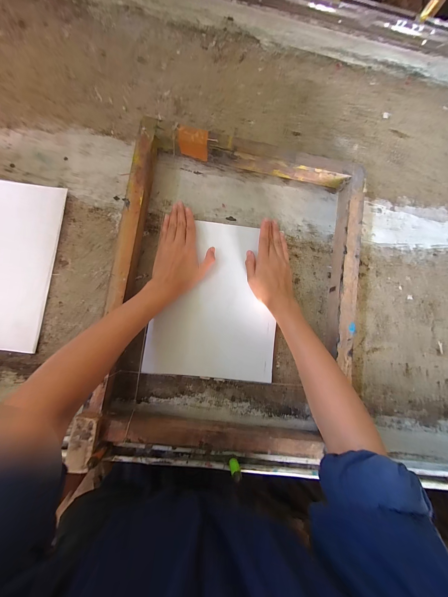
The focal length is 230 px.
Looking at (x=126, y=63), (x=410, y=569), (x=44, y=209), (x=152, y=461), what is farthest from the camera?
(x=126, y=63)

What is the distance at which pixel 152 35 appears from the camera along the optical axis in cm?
45.5

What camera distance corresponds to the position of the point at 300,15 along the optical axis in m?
0.490

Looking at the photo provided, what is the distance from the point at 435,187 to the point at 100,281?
0.693 meters

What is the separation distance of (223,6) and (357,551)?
88.4 centimetres

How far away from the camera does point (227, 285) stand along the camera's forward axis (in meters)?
0.408

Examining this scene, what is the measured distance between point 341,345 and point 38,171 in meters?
0.600

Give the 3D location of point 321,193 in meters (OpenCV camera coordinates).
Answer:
(0.195, -0.211, 0.462)

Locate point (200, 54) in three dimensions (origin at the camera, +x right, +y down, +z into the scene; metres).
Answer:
(-0.047, -0.484, 0.460)

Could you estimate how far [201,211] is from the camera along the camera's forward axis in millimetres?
429

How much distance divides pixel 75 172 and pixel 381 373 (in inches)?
26.21

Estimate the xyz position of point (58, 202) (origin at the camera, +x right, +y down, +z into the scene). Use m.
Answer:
(-0.277, -0.160, 0.386)

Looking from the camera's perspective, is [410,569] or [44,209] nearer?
[410,569]

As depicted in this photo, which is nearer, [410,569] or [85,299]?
[410,569]

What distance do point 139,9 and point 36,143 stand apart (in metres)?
0.345

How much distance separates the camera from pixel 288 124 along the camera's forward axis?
1.515 ft

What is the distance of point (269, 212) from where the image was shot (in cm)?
44.2

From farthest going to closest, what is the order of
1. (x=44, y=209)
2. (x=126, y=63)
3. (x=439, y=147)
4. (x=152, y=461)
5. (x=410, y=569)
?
1. (x=439, y=147)
2. (x=126, y=63)
3. (x=44, y=209)
4. (x=152, y=461)
5. (x=410, y=569)

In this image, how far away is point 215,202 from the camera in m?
0.433

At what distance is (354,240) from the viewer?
40.0 cm

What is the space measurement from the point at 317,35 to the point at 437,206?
0.448 meters

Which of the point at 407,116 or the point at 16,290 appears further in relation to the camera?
the point at 407,116

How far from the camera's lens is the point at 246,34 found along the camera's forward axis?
47.9cm
